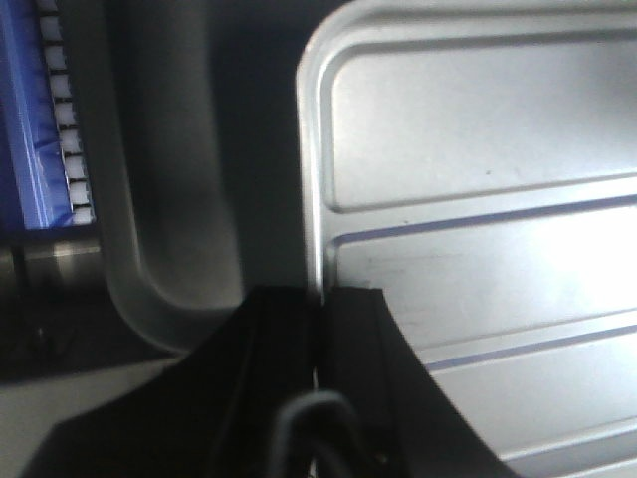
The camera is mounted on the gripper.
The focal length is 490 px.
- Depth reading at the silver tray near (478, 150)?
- 13.0 cm or so.
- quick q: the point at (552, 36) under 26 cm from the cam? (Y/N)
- Y
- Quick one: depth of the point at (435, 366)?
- 15.4 cm from the camera.
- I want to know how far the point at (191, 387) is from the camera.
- 7.5 cm, roughly.
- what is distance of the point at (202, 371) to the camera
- That's 8.0 cm.
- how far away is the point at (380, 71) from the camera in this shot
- Depth: 12.6 cm.
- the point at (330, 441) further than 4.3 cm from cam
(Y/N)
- Y
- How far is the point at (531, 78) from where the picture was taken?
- The depth is 13.2 cm.
